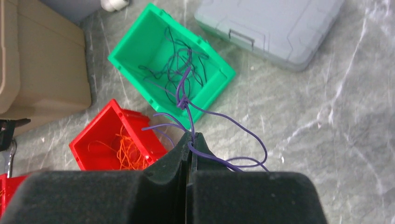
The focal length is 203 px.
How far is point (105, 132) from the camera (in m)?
0.368
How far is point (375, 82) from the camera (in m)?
0.276
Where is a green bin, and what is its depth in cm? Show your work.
Pixel: (133, 34)
Edges: (126, 33), (213, 101)
Apparent size = √((213 − 126)² + (101 − 33)²) = 110 px
Physical size ≈ 18.5 cm
Distance = focal length × physical size ÷ apparent size = 203 × 18.5 ÷ 110 = 34.1 cm
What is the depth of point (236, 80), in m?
0.344
